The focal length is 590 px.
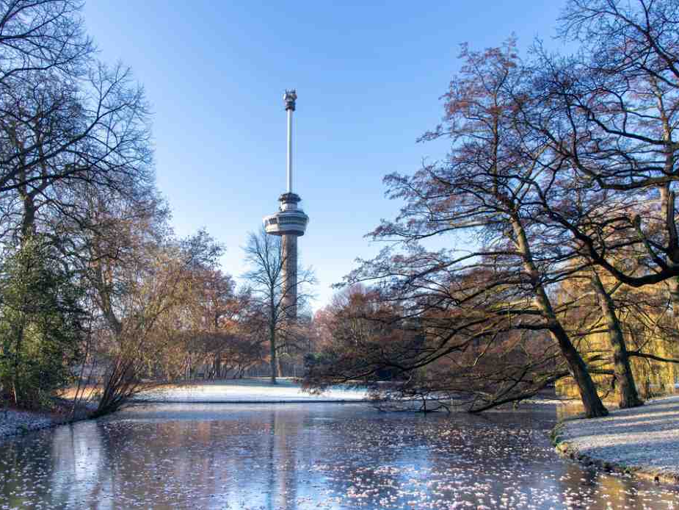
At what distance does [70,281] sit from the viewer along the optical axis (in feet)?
58.6

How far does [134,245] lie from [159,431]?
7.18m

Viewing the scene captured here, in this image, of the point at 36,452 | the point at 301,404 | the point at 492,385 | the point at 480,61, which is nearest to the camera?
the point at 36,452

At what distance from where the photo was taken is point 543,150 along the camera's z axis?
12.7 meters

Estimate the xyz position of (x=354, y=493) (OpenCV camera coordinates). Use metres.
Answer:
(0.18, 3.03, 7.51)

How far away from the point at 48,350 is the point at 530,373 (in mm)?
15005

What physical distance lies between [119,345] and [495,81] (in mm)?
14024

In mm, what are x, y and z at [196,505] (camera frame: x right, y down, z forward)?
(-1654, 2895, 6764)

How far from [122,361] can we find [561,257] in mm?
14079

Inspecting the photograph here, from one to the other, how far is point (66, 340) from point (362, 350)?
348 inches

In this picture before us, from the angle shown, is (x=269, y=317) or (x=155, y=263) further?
(x=269, y=317)

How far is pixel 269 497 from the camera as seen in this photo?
7.21 meters

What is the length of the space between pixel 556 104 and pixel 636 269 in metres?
8.95

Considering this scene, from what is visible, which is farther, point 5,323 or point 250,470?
point 5,323

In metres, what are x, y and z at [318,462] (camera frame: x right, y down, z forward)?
(-0.36, 3.56, 10.13)

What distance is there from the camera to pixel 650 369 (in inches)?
812

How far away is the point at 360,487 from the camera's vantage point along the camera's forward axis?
25.9 feet

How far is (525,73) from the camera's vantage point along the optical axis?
37.7 ft

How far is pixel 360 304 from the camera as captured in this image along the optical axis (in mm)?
17716

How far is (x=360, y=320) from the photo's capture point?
823 inches

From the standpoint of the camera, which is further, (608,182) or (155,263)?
(155,263)

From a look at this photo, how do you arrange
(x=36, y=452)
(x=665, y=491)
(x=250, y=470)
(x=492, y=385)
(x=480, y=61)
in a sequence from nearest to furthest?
(x=665, y=491) < (x=250, y=470) < (x=36, y=452) < (x=480, y=61) < (x=492, y=385)

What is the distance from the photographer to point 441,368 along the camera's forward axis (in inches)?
955
